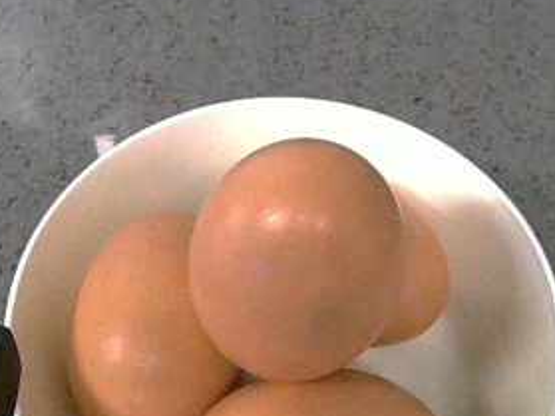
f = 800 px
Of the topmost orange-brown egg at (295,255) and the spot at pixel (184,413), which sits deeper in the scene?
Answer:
The spot at pixel (184,413) is deeper.
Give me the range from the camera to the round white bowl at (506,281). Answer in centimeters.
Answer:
Approximately 18.1 cm.
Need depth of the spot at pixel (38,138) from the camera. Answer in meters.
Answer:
0.256 m from the camera.
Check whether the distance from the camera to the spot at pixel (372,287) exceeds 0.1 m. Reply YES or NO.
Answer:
YES
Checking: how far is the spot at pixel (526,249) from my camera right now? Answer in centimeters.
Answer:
Maybe 17.7 cm.
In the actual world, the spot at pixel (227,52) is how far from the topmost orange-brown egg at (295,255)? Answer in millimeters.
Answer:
Approximately 157 mm.
